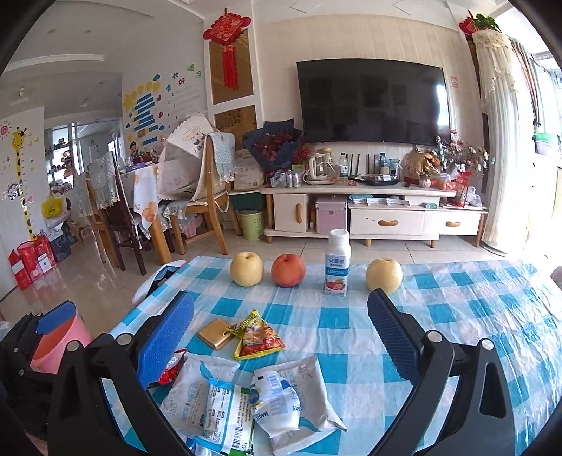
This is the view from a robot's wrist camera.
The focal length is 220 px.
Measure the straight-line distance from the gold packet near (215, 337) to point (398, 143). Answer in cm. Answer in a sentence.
It comes to 176 centimeters.
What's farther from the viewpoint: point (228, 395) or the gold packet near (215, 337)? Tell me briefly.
Probably the gold packet near (215, 337).
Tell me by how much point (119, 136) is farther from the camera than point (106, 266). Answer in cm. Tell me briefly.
Something like 200 centimeters.
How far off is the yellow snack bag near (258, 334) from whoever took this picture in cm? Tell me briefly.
Roughly 33 centimeters from the viewpoint.
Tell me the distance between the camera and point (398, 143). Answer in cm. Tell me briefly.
144 centimeters, roughly.
